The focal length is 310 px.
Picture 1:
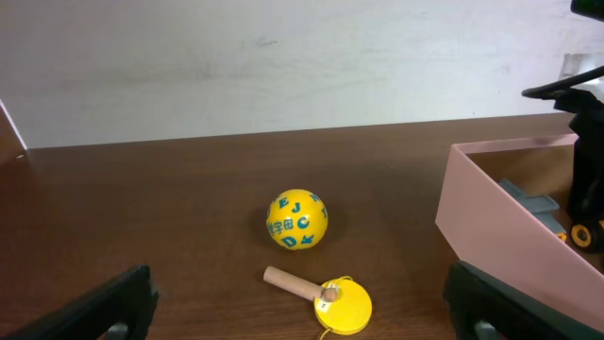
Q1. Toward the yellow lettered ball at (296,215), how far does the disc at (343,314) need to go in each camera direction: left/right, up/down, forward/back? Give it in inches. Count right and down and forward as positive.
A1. -1.6, -2.9, +2.5

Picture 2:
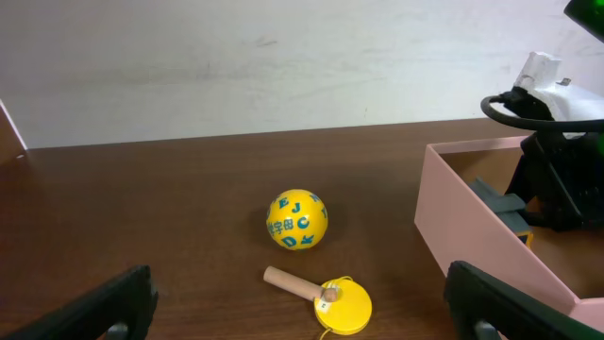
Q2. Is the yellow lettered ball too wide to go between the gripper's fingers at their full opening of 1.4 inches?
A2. Yes.

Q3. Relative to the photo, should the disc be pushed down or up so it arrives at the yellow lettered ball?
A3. up

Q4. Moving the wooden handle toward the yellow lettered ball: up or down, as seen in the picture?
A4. up

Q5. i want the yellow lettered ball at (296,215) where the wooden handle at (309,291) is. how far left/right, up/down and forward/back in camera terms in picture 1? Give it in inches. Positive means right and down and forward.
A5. +0.5, +2.4, -1.8

